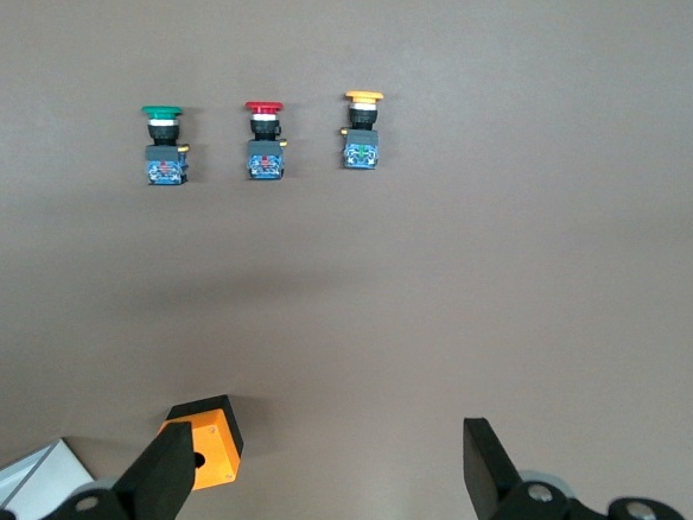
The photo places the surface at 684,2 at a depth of 47.9 centimeters.
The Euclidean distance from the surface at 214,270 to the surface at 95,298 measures 13.9 centimeters.
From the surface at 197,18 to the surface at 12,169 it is 25.1 centimeters.
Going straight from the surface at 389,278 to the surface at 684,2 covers 43.4 centimeters.
